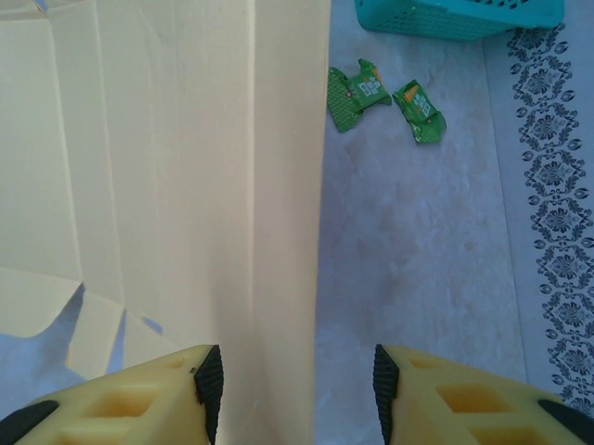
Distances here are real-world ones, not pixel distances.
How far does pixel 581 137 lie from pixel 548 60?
0.107m

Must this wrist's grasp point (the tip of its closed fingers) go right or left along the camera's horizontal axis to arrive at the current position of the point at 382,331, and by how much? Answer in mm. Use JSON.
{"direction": "right", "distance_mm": 96}

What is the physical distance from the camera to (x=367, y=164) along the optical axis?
0.419 metres

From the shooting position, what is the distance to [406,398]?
0.230 ft

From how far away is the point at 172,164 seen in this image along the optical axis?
0.462 ft

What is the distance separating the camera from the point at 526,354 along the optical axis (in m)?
0.507

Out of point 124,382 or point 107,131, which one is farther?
point 107,131

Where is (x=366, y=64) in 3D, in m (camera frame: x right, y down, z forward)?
(0.079, -0.185, 0.414)

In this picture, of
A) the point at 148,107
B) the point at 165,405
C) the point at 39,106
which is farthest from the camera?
the point at 39,106

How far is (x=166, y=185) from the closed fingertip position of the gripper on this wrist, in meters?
0.092

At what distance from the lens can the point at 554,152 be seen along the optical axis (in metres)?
0.454

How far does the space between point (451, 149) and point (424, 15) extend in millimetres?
169

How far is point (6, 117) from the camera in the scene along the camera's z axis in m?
0.198

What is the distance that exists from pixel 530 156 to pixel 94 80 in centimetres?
51.1

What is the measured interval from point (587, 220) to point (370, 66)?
1.033 ft

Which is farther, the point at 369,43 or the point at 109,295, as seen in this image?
the point at 369,43

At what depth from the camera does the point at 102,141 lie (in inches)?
6.98

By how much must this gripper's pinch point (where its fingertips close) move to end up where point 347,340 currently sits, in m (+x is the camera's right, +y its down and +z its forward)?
(0.053, 0.087, 0.296)

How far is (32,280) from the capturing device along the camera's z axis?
0.712 feet

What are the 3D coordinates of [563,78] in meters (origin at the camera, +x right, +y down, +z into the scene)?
(0.323, -0.180, 0.438)

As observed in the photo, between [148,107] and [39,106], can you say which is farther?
[39,106]

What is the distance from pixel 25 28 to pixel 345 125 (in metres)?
0.292

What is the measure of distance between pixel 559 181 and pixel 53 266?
0.535 m

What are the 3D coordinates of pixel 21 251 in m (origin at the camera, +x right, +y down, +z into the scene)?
(-0.164, 0.015, 0.215)

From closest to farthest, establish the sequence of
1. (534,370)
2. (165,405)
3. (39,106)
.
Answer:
1. (165,405)
2. (39,106)
3. (534,370)

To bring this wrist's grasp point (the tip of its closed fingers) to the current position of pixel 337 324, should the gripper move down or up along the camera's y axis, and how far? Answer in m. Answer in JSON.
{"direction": "down", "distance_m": 0.068}

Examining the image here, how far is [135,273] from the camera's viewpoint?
178 mm
